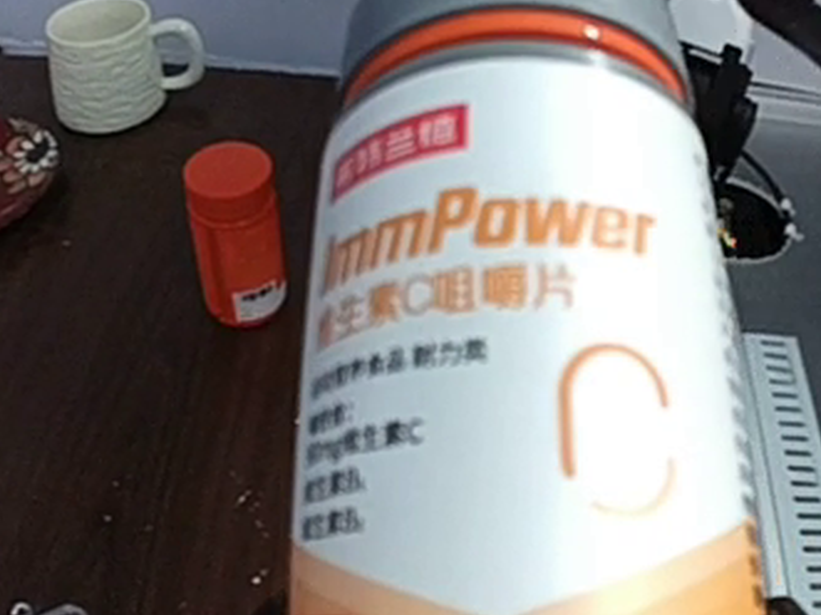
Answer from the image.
Q1. Verify: width of the orange bottle at pixel (231, 189) > 30 mm? Format: JSON
A1. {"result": true}

Q2. The orange bottle at pixel (231, 189) and the patterned mug at pixel (105, 63): which is further from the camera? Format: JSON
A2. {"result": "patterned mug"}

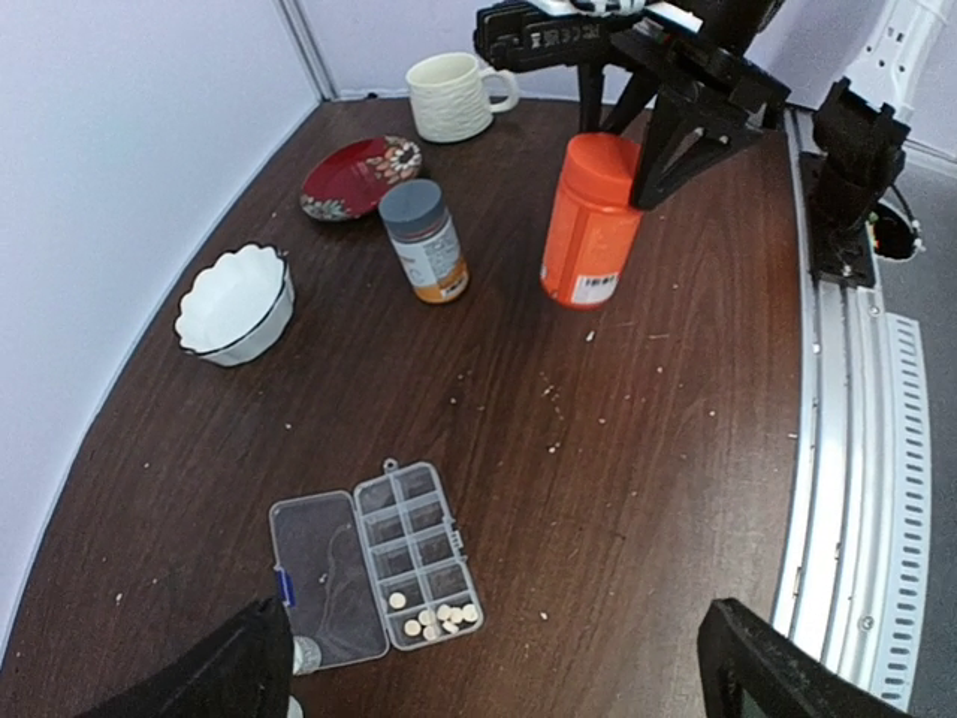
Q3. The cream mug at pixel (453, 108) and the orange bottle at pixel (592, 231): which is further from the camera? Format: JSON
A3. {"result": "cream mug"}

